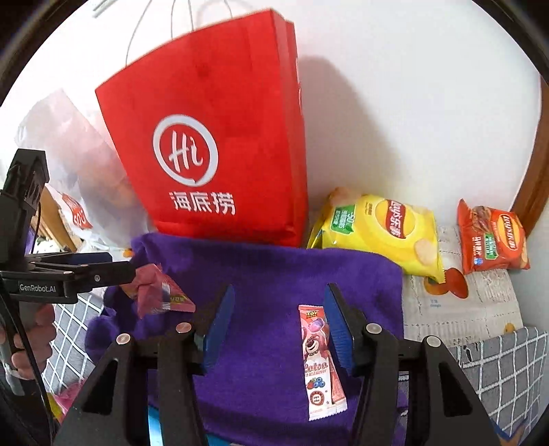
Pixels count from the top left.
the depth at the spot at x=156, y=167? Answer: 213 millimetres
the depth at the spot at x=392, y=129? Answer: 232 millimetres
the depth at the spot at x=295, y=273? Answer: 244 millimetres
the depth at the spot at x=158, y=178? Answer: 223 millimetres
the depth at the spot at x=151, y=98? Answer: 148 millimetres
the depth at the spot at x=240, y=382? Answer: 163 millimetres
